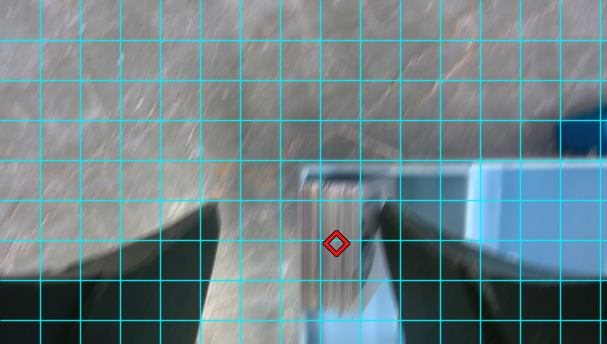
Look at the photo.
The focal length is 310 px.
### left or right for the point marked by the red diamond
right

